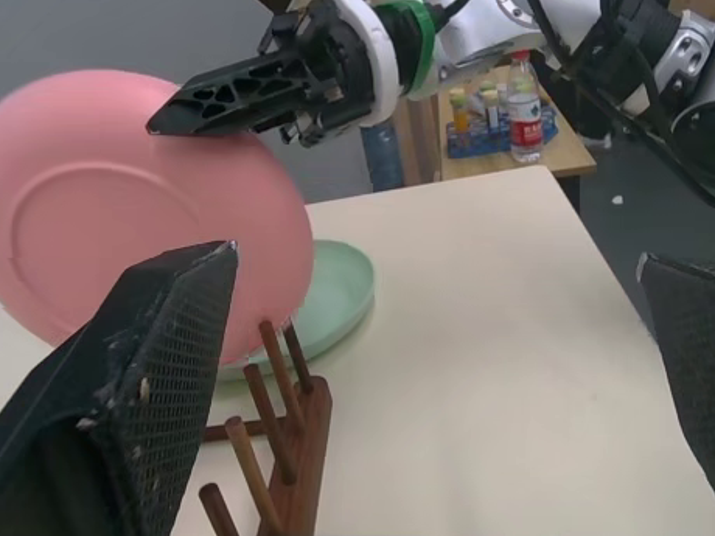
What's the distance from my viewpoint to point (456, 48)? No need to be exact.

31 centimetres

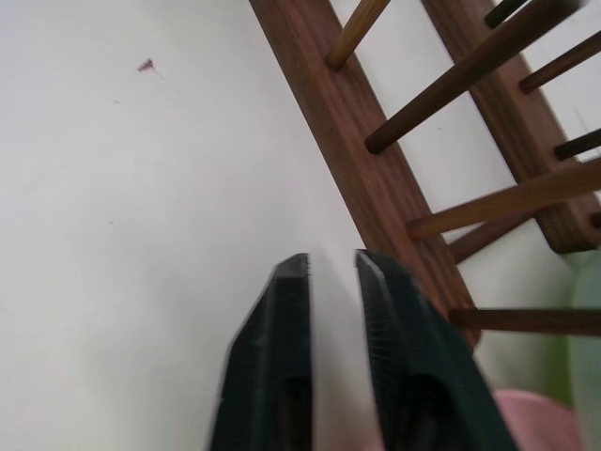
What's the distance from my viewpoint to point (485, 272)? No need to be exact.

17 centimetres

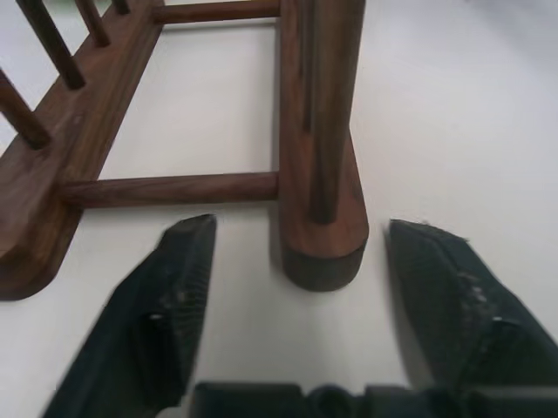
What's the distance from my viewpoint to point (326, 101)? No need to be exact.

7 centimetres

